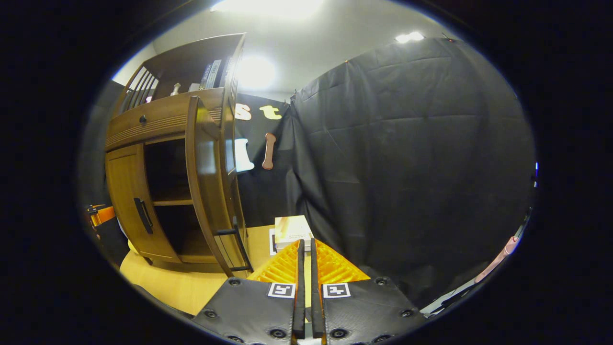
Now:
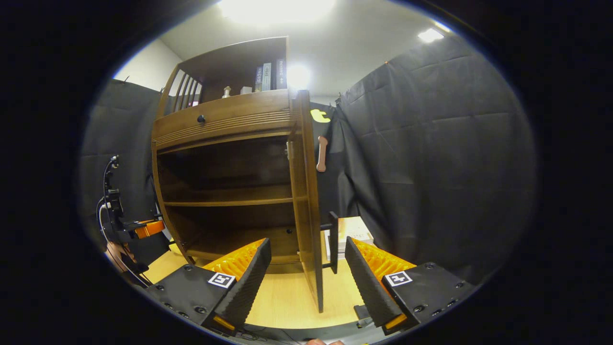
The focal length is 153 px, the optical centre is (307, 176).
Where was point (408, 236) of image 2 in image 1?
[356, 235]
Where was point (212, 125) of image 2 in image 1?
[152, 125]
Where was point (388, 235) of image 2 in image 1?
[338, 233]
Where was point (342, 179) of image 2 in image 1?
[290, 176]
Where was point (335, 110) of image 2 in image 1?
[289, 107]
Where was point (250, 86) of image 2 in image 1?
[198, 83]
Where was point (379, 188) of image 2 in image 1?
[325, 187]
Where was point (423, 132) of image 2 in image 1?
[372, 131]
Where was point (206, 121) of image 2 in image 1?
[147, 121]
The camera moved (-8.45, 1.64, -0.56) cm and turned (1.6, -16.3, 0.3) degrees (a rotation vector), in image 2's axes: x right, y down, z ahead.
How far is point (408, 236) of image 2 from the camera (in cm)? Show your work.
In image 1: (356, 235)
Lens distortion: too large to triangulate
Estimated depth ~ 73.2 cm
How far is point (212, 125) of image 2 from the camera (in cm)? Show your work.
In image 1: (152, 125)
Lens distortion: too large to triangulate
Estimated depth ~ 38.1 cm
